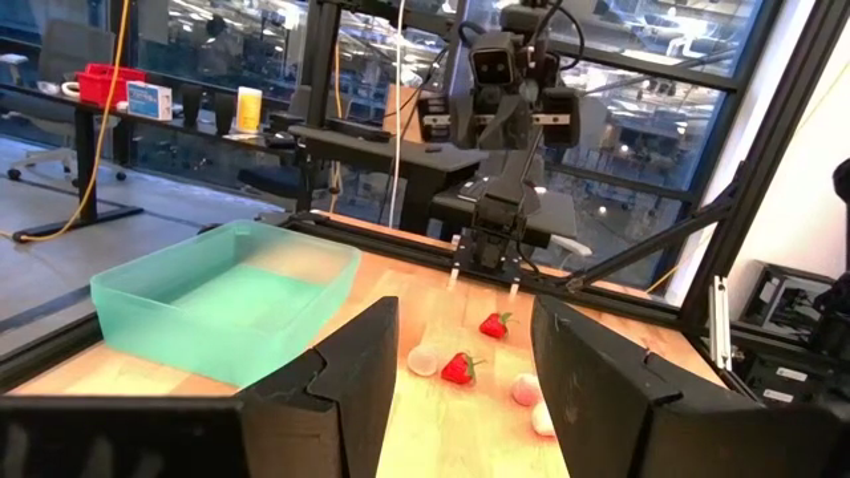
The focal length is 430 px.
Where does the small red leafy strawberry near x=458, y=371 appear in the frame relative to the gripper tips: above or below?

The small red leafy strawberry near x=458, y=371 appears below the gripper tips in the frame.

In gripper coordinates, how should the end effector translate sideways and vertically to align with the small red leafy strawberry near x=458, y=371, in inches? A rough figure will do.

It's 1 inch right and 9 inches down.

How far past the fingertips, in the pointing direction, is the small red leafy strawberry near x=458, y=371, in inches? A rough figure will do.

11 inches from the fingertips.

